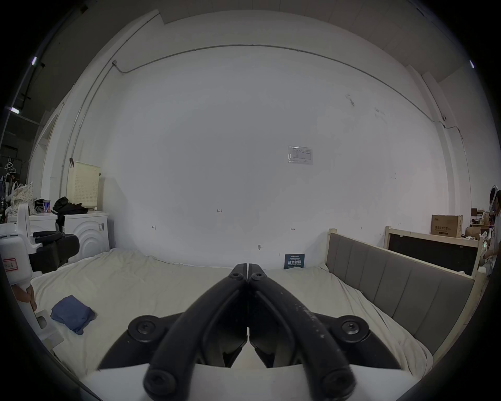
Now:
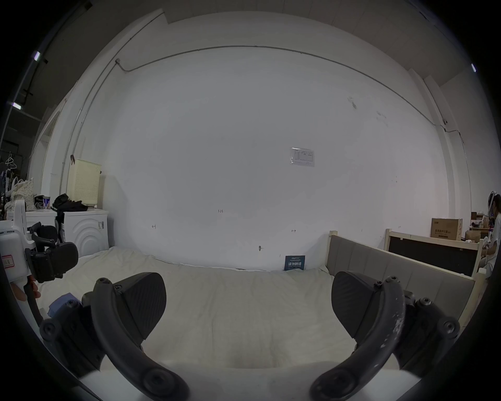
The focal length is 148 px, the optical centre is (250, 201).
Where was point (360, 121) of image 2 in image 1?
[358, 118]
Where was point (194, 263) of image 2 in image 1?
[194, 263]
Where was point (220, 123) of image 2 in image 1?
[217, 123]
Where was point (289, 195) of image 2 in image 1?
[288, 194]
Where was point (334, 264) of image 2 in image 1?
[333, 262]
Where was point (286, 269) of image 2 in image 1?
[285, 267]
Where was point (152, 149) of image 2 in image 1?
[151, 150]
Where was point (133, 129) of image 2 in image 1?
[131, 131]
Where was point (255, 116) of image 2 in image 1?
[253, 115]
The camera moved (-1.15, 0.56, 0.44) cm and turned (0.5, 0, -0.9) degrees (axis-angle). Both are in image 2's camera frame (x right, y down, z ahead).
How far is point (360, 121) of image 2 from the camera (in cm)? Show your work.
Match in image 1: (358, 118)
Lens distortion: too large to triangulate
Depth by eye ~ 125.7 cm
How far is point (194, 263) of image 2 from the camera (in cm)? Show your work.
Match in image 1: (194, 263)
Lens distortion: too large to triangulate
Depth by eye ~ 117.2 cm
